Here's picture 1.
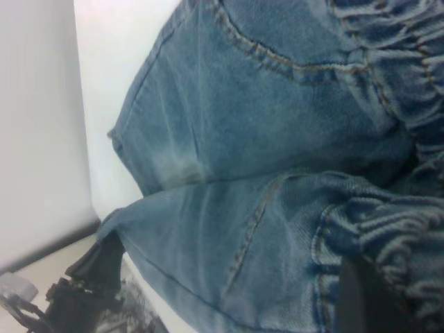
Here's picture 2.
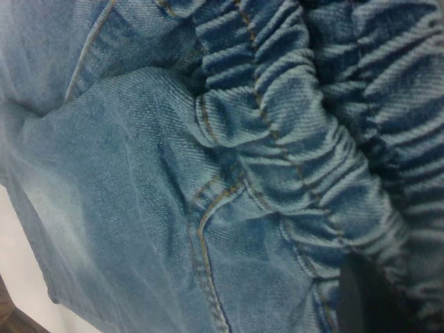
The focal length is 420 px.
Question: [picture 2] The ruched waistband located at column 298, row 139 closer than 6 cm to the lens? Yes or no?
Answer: No

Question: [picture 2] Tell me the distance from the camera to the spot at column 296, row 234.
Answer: Maybe 12.5 cm.

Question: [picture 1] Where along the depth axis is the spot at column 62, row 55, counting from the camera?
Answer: The spot at column 62, row 55 sits about 59.6 cm away.

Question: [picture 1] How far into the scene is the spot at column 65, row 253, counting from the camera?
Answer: About 116.4 cm.

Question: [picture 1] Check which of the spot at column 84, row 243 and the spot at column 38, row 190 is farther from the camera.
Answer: The spot at column 84, row 243 lies farther out.

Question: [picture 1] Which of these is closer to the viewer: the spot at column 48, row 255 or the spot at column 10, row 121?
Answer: The closer one is the spot at column 10, row 121.

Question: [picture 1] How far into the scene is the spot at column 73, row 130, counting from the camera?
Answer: About 76.9 cm from the camera.

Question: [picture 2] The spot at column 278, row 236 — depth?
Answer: Its depth is about 13.3 cm.

